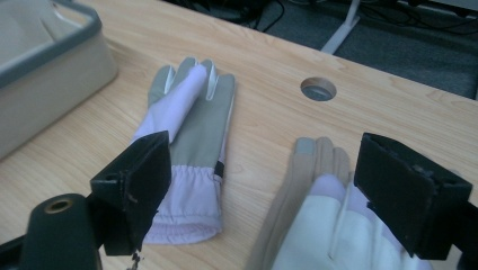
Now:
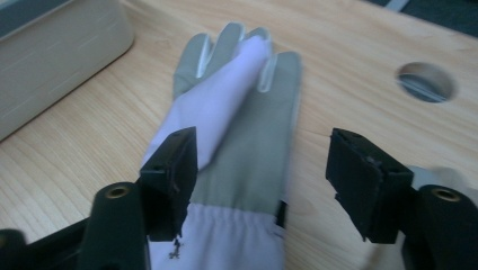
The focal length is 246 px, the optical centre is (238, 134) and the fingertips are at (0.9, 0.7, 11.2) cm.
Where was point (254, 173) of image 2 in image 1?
[201, 147]
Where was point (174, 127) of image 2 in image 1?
[148, 124]
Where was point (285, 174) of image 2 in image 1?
[221, 147]
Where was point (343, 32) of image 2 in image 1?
[266, 59]
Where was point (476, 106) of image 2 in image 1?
[347, 101]
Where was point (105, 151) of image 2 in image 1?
[100, 147]
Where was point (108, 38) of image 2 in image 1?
[100, 72]
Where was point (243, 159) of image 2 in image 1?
[194, 139]
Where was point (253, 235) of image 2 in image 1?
[199, 179]
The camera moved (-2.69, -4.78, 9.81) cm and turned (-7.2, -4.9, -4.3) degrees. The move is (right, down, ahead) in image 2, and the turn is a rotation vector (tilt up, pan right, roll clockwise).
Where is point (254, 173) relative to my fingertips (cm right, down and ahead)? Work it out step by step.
In image 1: (201, 147)
Lens distortion: small
Corrected for the turn = (201, 147) rotated by (7.2, 4.9, 4.3) degrees = (223, 114)
Disparity in y = 114 - 173 = -59 px
Pixels from centre = 114 - 134 = -20 px
Depth = (focal length · move down - pixels from centre · move ahead) / disparity = (246 · (-4.78) - (-20) · 9.81) / (-59) = (-1175.88 - (-196.2)) / (-59) = -979.68 / (-59) = 16.6 cm
Right of the camera = (x - centre x) · depth / focal length = (254 - 238) · 16.6 / 246 = 1.1 cm
Down from the camera = (y - centre y) · depth / focal length = (173 - 134) · 16.6 / 246 = 2.6 cm
From the fingertips = (right, down, depth) - fingertips = (1.1, 2.6, 16.6) - (0.9, 0.7, 11.2) = (0.2, 1.9, 5.4) cm
Would closing now pinch that exact spot? no
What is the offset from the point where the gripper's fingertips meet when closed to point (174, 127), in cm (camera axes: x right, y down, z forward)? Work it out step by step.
In image 1: (148, 124)
Lens distortion: small
Corrected for the turn = (148, 124) rotated by (7.2, 4.9, 4.3) degrees = (172, 88)
Disparity in y = 88 - 127 = -39 px
Pixels from centre = 88 - 134 = -46 px
Depth = (focal length · move down - pixels from centre · move ahead) / disparity = (246 · (-4.78) - (-46) · 9.81) / (-39) = (-1175.88 - (-451.26)) / (-39) = -724.62 / (-39) = 18.6 cm
Right of the camera = (x - centre x) · depth / focal length = (174 - 238) · 18.6 / 246 = -4.8 cm
Down from the camera = (y - centre y) · depth / focal length = (127 - 134) · 18.6 / 246 = -0.5 cm
From the fingertips = (right, down, depth) - fingertips = (-4.8, -0.5, 18.6) - (0.9, 0.7, 11.2) = (-5.7, -1.2, 7.4) cm
Would closing now pinch that exact spot? no
